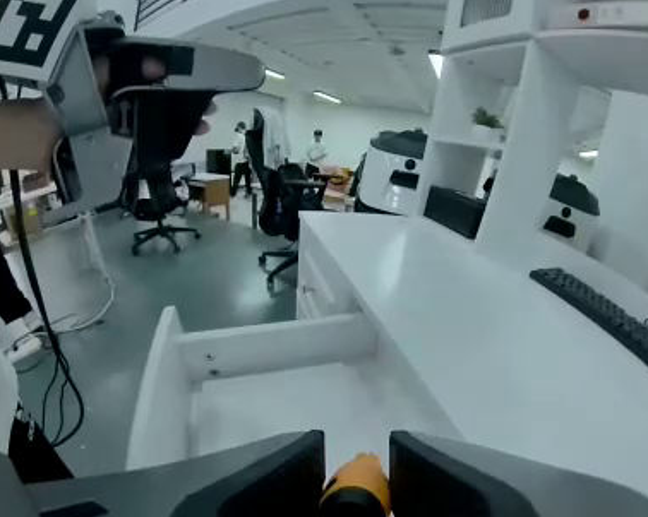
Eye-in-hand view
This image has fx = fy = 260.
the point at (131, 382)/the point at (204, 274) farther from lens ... the point at (204, 274)
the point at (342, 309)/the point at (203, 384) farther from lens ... the point at (342, 309)
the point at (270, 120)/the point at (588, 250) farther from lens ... the point at (270, 120)
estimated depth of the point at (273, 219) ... 1.835 m
